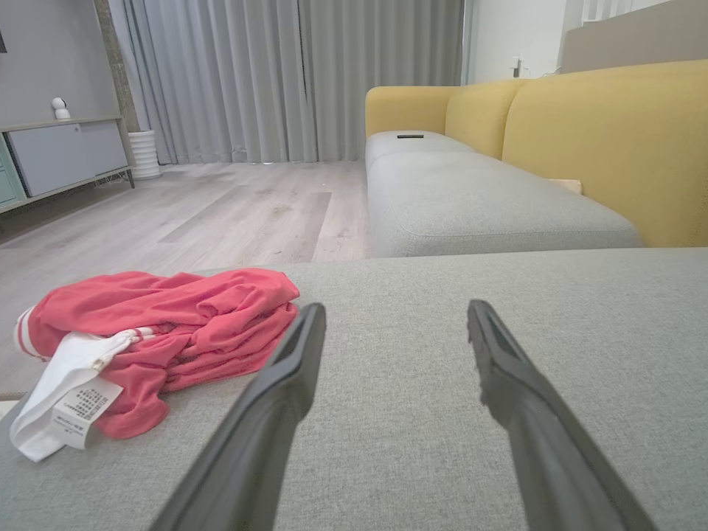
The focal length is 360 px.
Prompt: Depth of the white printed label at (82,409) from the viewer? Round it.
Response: ~25 centimetres

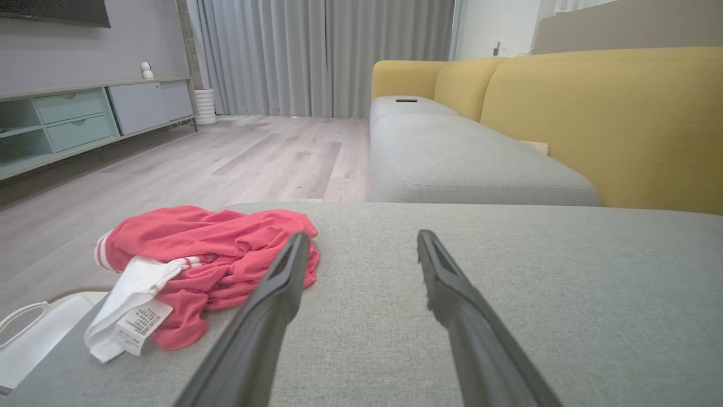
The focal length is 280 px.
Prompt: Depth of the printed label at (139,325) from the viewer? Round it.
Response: ~21 centimetres

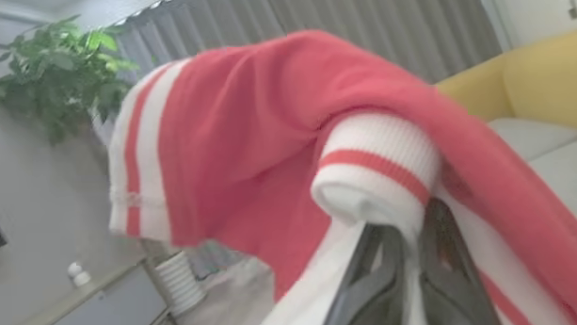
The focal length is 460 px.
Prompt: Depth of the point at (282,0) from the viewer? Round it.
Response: ~369 centimetres

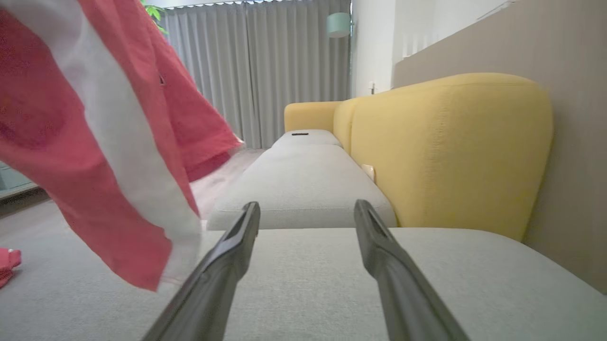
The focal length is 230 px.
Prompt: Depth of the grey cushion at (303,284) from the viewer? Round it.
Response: ~30 centimetres

